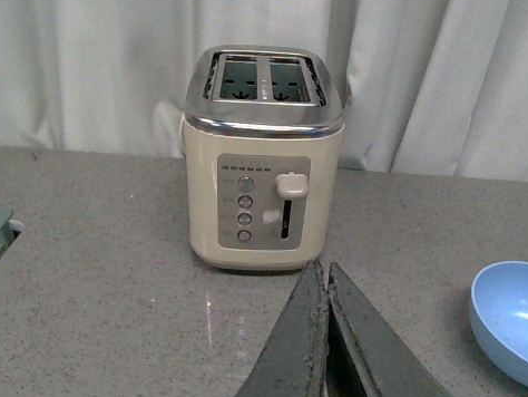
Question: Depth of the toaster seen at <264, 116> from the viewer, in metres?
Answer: 0.397 m.

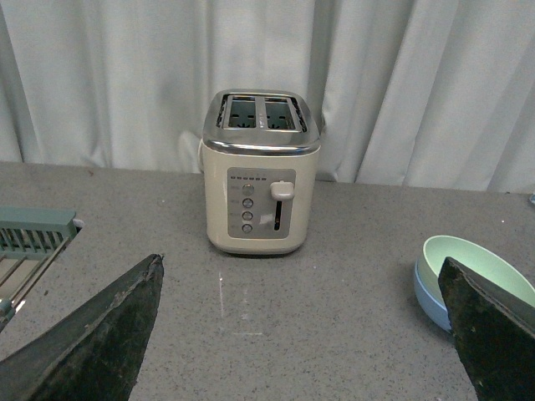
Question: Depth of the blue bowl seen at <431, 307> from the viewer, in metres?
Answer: 0.385 m.

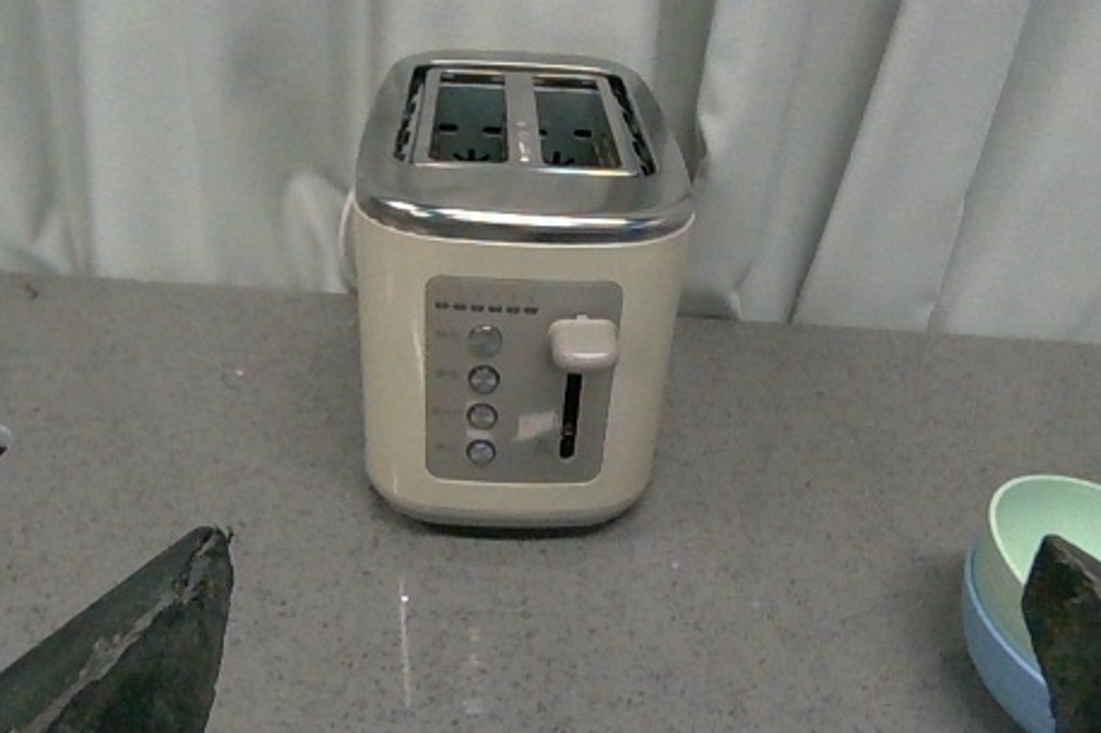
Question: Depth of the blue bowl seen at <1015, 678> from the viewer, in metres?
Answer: 0.379 m.

